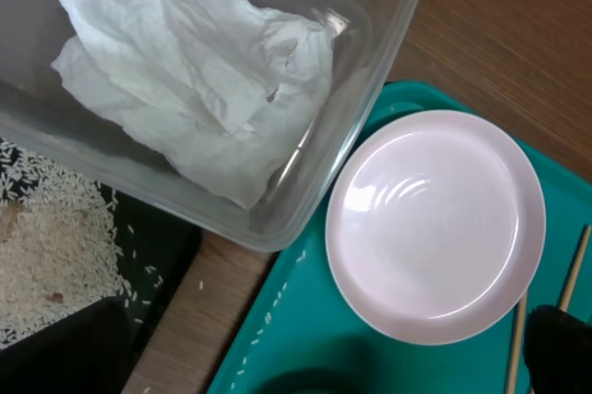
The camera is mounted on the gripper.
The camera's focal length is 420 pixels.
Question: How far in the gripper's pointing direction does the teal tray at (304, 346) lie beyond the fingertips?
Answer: 0.168 m

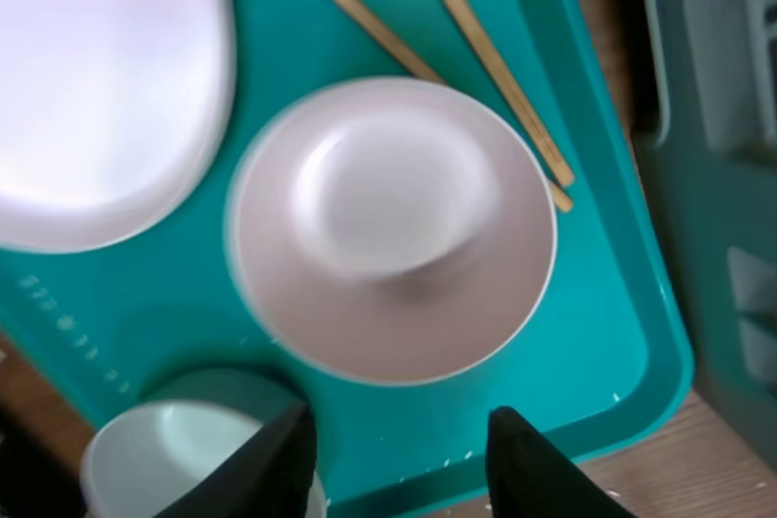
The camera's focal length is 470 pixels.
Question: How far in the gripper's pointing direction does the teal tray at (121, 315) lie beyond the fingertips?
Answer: 0.137 m

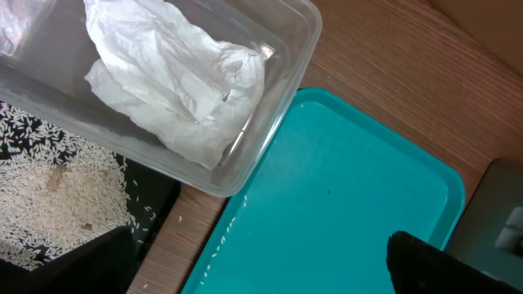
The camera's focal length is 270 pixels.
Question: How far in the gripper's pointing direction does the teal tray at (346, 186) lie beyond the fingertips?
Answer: 0.225 m

